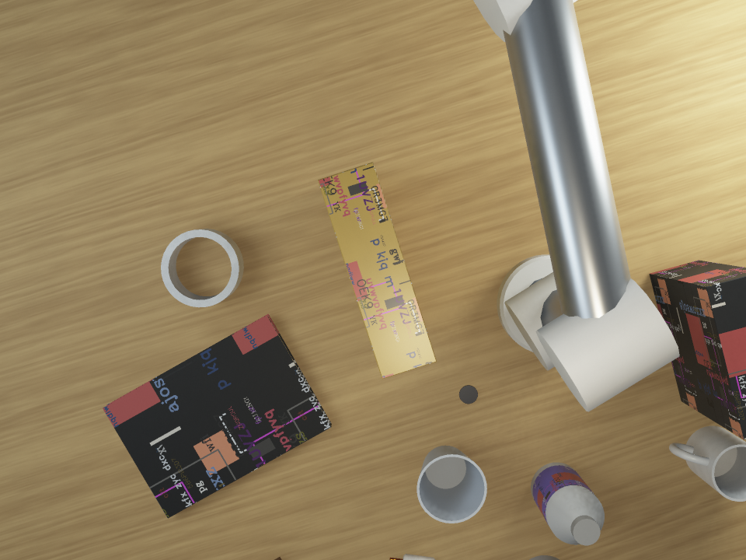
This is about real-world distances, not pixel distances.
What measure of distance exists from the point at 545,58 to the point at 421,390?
0.487m

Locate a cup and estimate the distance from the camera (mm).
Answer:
(451,485), 1260 mm

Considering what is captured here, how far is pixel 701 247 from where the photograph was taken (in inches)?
49.00

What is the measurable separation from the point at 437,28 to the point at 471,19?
0.042m

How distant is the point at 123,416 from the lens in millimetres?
1235

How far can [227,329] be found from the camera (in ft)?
4.094

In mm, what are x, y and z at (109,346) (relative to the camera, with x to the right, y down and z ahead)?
(-332, 84, 1248)

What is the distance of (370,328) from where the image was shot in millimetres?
954

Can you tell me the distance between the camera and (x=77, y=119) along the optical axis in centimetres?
122.8

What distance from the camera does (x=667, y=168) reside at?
1237 millimetres

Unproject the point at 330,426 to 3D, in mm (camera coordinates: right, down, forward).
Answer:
(-53, 183, 1238)

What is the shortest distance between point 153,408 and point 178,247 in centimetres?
20.4

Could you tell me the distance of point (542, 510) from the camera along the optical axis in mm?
1186

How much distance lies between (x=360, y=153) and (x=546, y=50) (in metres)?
0.359

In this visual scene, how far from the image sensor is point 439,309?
1.248 metres

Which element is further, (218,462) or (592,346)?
(218,462)

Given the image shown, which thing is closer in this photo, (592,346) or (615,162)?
(592,346)

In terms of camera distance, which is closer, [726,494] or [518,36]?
[518,36]
